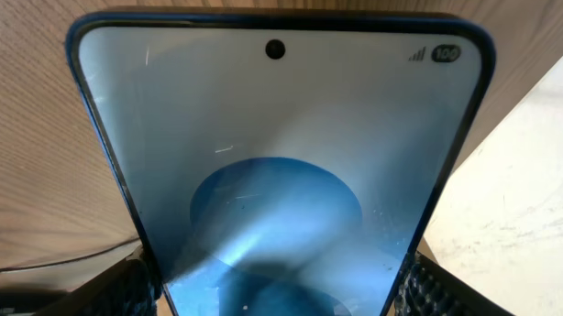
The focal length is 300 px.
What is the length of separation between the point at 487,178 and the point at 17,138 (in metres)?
0.59

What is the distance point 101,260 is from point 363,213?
0.46 meters

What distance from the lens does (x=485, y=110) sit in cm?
36.1

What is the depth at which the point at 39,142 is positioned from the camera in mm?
191

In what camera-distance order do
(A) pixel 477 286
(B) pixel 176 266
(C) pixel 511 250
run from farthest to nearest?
(A) pixel 477 286 > (C) pixel 511 250 > (B) pixel 176 266

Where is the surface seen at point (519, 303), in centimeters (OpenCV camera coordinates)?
(41.9, 25.7, 52.0)

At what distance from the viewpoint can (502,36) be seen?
0.786 feet

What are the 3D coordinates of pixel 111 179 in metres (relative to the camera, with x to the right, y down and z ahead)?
(-0.145, 0.019, 0.253)

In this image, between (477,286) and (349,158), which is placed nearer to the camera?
(349,158)

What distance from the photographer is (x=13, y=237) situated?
0.29 m

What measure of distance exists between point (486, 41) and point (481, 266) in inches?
27.65

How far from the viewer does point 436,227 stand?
2.448 ft

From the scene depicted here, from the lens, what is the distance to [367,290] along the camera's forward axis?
90mm

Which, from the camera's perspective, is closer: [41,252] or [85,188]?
[85,188]

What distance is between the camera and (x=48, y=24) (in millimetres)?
132

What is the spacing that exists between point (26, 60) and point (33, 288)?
1.494 feet

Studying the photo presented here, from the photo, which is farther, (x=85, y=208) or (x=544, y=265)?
(x=544, y=265)

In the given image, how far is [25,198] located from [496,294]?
2.489ft

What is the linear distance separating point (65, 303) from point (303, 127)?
0.06 m

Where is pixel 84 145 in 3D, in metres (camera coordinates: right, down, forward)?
(-0.137, -0.009, 0.206)

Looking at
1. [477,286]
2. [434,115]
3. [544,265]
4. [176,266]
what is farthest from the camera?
[477,286]

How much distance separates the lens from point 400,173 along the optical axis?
0.227 feet

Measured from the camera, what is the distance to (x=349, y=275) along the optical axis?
0.09m
